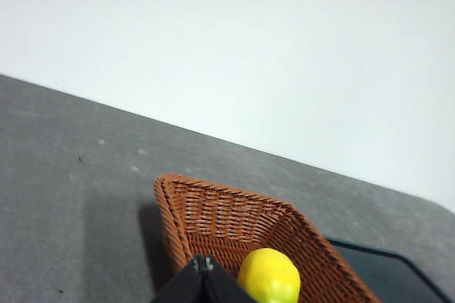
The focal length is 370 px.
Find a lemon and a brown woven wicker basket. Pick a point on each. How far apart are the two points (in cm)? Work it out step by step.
Lemon: at (269, 277), depth ≈ 30.8 cm
Brown woven wicker basket: at (223, 221), depth ≈ 43.4 cm
Gap across the image ≈ 5.0 cm
Depth gap = 43.4 − 30.8 = 12.6 cm
Straight-line distance = √(gap across the image² + depth gap²) = √(5.0² + 12.6²) = 13.6 cm
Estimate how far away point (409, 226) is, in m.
0.80
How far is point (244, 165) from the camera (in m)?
0.73
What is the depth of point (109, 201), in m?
0.43
